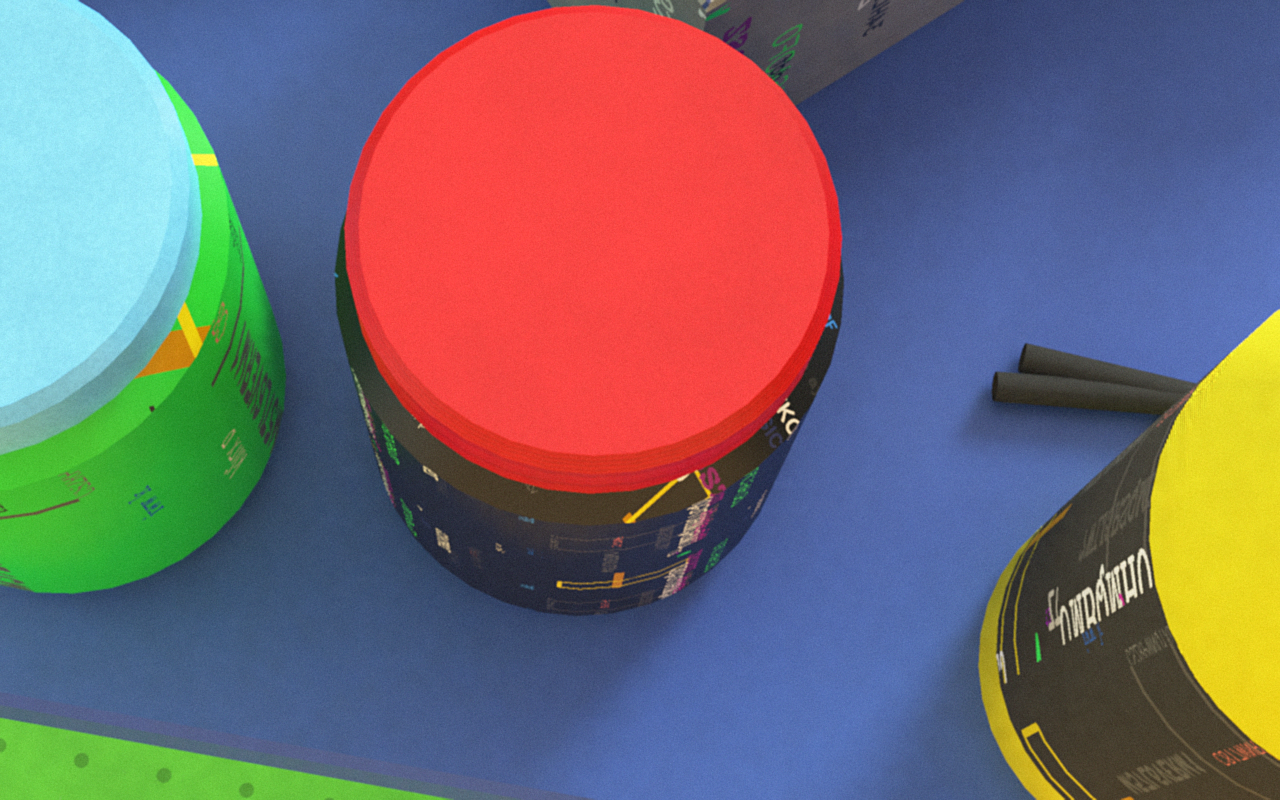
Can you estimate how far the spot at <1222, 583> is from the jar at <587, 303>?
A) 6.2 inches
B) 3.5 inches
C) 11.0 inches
B
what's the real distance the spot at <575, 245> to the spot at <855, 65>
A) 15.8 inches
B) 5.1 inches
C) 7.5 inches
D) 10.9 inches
B
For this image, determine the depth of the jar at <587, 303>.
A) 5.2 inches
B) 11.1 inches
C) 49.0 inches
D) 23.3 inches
B
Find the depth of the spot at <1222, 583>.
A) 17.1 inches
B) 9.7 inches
B
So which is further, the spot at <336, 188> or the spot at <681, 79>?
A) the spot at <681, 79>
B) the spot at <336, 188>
B
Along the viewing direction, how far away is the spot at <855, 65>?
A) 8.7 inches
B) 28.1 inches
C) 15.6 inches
C
